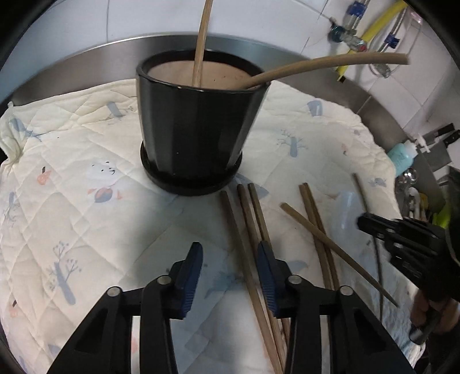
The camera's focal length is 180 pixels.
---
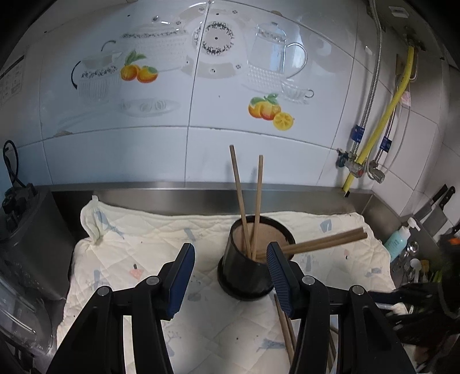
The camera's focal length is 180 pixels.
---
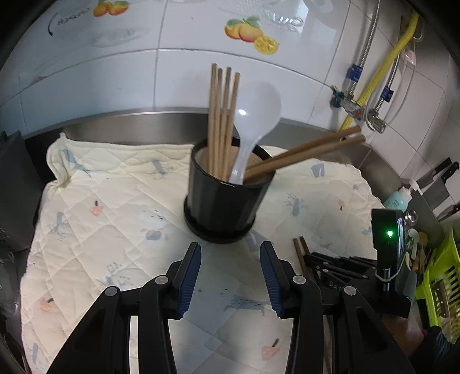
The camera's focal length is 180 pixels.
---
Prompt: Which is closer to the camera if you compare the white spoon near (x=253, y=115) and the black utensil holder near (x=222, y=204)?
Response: Out of the white spoon near (x=253, y=115) and the black utensil holder near (x=222, y=204), closest to the camera is the black utensil holder.

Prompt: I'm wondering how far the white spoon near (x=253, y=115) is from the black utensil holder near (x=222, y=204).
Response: distance from the black utensil holder near (x=222, y=204) to the white spoon near (x=253, y=115) is roughly 0.133 m

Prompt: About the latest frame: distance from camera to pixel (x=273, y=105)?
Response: The range from the camera to pixel (x=273, y=105) is 0.212 m.

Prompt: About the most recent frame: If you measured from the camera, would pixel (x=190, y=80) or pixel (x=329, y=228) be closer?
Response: When pixel (x=190, y=80) and pixel (x=329, y=228) are compared by distance to the camera, the closer is pixel (x=190, y=80).

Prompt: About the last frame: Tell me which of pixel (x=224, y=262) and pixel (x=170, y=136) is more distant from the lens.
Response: Between pixel (x=224, y=262) and pixel (x=170, y=136), the more distant from the lens is pixel (x=170, y=136).

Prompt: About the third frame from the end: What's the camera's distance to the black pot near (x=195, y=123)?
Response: The camera depth at the black pot near (x=195, y=123) is 0.101 m.

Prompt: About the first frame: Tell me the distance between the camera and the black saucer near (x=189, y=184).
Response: The picture puts the black saucer near (x=189, y=184) at a depth of 0.163 m.

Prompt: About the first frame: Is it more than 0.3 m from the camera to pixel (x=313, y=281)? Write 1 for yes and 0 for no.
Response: 0

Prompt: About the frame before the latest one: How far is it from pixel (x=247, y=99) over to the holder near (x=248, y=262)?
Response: The holder near (x=248, y=262) lies at a distance from pixel (x=247, y=99) of about 0.261 m.

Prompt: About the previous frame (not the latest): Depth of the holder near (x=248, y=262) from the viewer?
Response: The distance from the camera to the holder near (x=248, y=262) comes out to 0.222 m.

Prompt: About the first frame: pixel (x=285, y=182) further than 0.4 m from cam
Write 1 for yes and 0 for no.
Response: 0

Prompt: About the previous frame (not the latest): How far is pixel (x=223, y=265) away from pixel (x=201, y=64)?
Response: The distance from pixel (x=223, y=265) to pixel (x=201, y=64) is 0.333 m.

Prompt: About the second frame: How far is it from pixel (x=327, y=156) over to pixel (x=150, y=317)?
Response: Pixel (x=327, y=156) and pixel (x=150, y=317) sit about 0.459 m from each other.

